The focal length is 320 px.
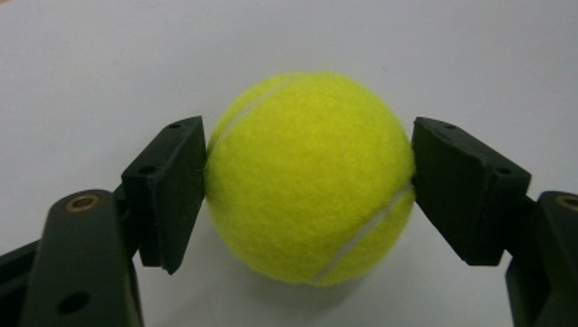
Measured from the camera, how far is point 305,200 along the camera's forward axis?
0.283ft

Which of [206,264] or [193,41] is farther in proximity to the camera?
[193,41]

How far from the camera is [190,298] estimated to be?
11.7 cm

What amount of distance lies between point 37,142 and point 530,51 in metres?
0.249

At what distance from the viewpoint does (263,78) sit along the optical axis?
0.154 m

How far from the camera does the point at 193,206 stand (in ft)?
0.315

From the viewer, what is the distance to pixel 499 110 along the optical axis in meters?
0.153

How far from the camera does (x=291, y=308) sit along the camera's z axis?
0.118m

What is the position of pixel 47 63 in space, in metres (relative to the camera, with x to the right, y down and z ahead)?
(-0.119, -0.049, 0.153)

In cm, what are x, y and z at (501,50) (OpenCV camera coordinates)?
(11.3, -6.0, 16.8)

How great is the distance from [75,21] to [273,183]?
15.5 cm

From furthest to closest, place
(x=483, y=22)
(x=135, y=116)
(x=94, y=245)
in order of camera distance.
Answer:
(x=483, y=22), (x=135, y=116), (x=94, y=245)

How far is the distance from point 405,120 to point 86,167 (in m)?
0.142

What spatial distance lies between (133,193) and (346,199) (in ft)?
0.178

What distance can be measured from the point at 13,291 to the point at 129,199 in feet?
0.088

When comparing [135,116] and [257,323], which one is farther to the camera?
[135,116]

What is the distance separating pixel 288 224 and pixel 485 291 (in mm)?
90

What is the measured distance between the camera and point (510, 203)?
7.6cm

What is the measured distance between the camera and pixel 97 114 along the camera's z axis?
144mm

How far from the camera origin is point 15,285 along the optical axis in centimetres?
6.2

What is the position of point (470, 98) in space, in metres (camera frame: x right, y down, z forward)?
(0.088, -0.032, 0.154)

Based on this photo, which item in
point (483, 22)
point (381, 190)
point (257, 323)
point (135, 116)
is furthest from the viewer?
point (483, 22)

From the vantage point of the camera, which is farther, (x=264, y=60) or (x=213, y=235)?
(x=264, y=60)
